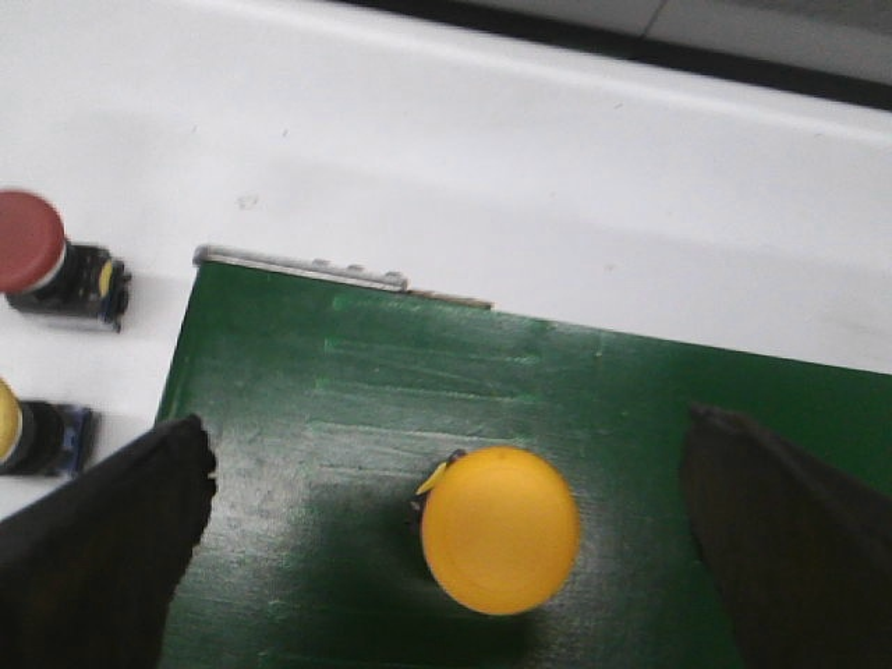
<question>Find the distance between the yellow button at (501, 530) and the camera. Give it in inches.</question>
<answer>6.2 inches</answer>
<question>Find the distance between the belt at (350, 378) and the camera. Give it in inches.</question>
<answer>9.6 inches</answer>
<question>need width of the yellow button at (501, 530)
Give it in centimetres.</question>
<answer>3.8 centimetres</answer>
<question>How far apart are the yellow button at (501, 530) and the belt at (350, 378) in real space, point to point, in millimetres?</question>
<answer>100 millimetres</answer>
